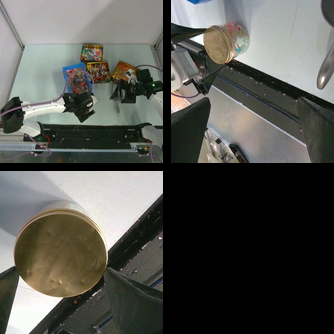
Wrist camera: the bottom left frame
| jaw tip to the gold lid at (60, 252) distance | 0.031m |
